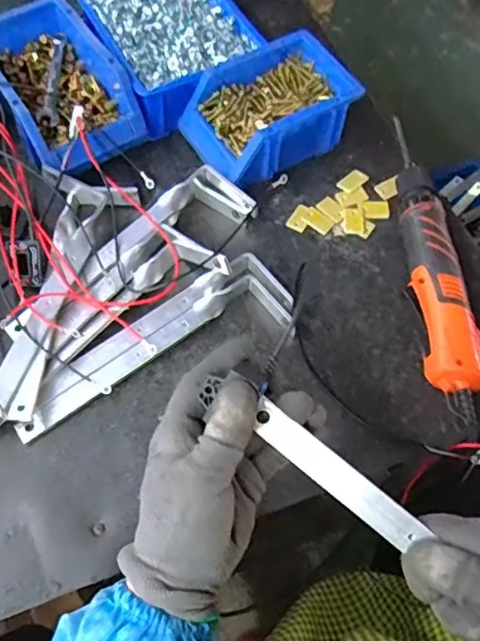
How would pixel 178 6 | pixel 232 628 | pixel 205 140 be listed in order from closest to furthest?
pixel 205 140 < pixel 178 6 < pixel 232 628

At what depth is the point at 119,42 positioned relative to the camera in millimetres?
612

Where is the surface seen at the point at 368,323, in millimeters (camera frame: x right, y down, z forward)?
(115, 4, 522)

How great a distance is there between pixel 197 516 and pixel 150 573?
42 millimetres

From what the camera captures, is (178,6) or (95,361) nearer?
(95,361)

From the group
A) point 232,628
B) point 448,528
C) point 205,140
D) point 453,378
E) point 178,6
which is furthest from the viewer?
point 232,628

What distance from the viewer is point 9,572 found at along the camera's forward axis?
40.1 centimetres

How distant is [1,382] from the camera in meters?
0.45

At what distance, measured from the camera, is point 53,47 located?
0.62 m

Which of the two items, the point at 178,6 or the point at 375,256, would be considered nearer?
the point at 375,256

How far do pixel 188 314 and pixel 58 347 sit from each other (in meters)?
0.12

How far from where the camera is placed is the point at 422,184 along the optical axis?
0.56 m

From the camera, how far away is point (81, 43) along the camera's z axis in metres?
0.62

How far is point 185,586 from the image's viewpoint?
29.9cm

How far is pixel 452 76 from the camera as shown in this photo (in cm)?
187.7

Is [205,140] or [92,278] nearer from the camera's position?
[92,278]

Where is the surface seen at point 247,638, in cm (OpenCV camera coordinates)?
(1.5, 61.2, 104.1)

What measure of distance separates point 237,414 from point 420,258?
28.6 centimetres

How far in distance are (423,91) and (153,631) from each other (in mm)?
1948

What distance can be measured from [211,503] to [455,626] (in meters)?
0.15

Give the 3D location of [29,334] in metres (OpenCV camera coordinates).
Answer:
(-0.181, 0.012, 0.476)

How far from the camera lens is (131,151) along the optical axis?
621mm

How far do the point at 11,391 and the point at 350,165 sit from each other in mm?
407
